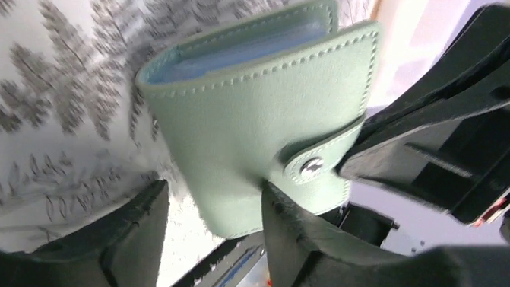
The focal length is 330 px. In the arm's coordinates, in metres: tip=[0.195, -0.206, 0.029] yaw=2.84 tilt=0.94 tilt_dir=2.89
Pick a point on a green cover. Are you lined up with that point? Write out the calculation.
Green cover: pixel (268, 114)
Spot straight below the gripper: (212, 187)
Error right in the picture: about 0.008 m
Error up in the picture: about 0.049 m
Picture right, in the arm's axes = (cos(yaw), sin(yaw)) = (cos(2.84), sin(2.84)) = (-0.955, 0.297)
Picture up, in the arm's axes = (-sin(yaw), cos(yaw)) = (-0.297, -0.955)
Move = error right * picture right + error up * picture up = 0.008 * (-0.955, 0.297) + 0.049 * (-0.297, -0.955) = (-0.022, -0.044) m
Target = tip + move = (0.195, -0.206) + (-0.022, -0.044) = (0.173, -0.250) m
Distance to move = sqrt((-0.022)^2 + (-0.044)^2) = 0.049 m
Lined up (within 0.02 m)? 0.049 >= 0.02, so no
